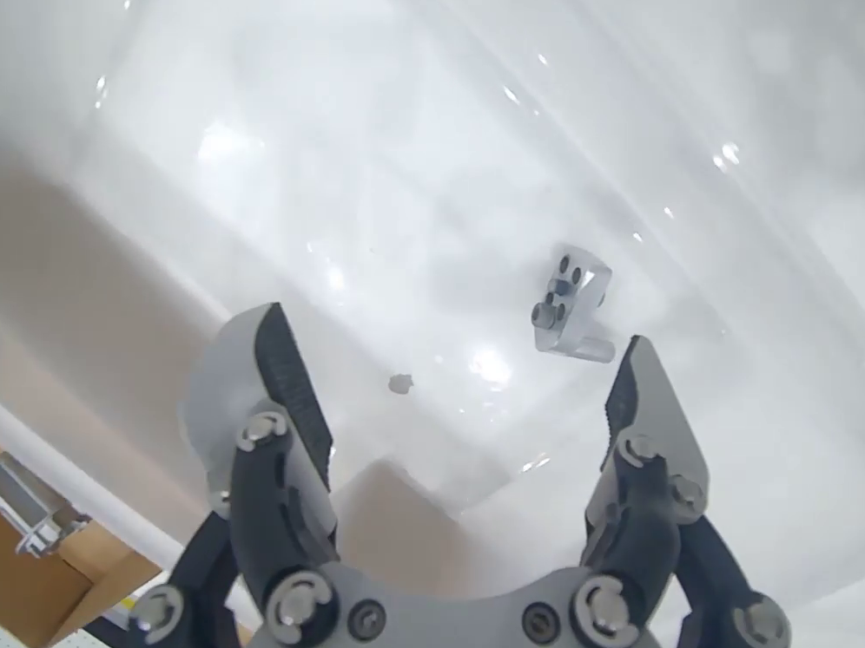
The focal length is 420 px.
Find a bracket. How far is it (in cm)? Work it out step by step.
Position in the image: (570, 297)
Endpoints: (573, 246), (573, 357)
Apparent span = 357 - 246 = 111 px
Real span: about 4.4 cm
Distance = focal length * real span / apparent span = 420 * 4.4 / 111 = 16.6 cm
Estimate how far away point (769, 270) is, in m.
0.154
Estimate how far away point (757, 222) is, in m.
0.149
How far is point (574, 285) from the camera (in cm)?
15.6
